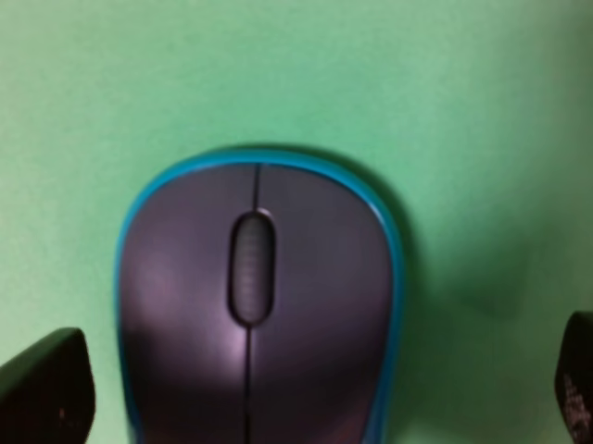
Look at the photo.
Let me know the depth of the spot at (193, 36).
120 millimetres from the camera.

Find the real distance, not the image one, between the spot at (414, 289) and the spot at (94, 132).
Looks like 83 millimetres.

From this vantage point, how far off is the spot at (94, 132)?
Roughly 127 millimetres.

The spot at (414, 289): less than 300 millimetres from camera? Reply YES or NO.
YES

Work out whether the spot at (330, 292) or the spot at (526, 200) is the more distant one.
Probably the spot at (526, 200).

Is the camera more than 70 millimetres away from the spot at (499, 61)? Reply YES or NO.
YES

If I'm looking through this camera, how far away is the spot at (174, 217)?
The depth is 111 millimetres.

